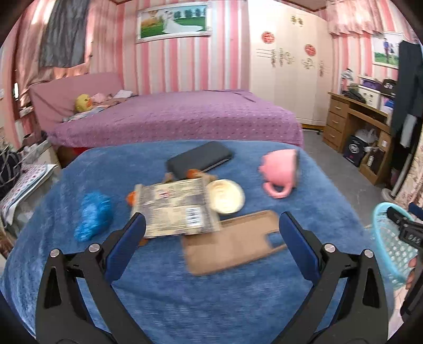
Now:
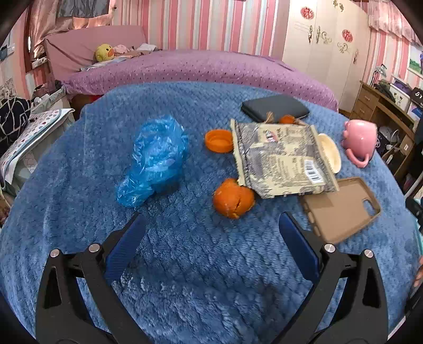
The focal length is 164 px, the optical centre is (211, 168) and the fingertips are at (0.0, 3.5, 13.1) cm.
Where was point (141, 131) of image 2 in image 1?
[83, 199]
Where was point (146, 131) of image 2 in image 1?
[84, 200]
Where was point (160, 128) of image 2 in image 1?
[90, 198]
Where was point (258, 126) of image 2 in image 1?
[157, 187]
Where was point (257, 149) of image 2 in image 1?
[149, 205]
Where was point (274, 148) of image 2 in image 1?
[162, 202]
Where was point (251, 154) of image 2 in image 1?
[143, 209]
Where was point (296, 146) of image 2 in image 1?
[180, 199]
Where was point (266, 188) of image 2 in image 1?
[149, 231]
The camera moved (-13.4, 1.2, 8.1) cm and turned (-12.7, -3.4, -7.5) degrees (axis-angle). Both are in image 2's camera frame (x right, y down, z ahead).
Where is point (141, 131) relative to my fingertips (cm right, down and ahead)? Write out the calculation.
In image 1: (83, 199)
Lens distortion: too large to triangulate
Depth by eye ≈ 13.9 cm
Right of the camera ≈ -6.4 cm
Down from the camera ≈ -3.4 cm
Offset = (right, down, depth) - fingertips = (-6.4, -3.4, 13.9) - (0.0, 3.5, 13.1) = (-6.4, -6.9, 0.8) cm
Between the fingers? no
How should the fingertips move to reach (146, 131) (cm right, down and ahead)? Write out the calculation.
In image 1: (84, 200)
Lens distortion: too large to triangulate
Depth by eye ≈ 13.7 cm
Right of the camera ≈ -5.9 cm
Down from the camera ≈ -3.3 cm
Offset = (right, down, depth) - fingertips = (-5.9, -3.3, 13.7) - (0.0, 3.5, 13.1) = (-5.9, -6.8, 0.6) cm
Between the fingers? no
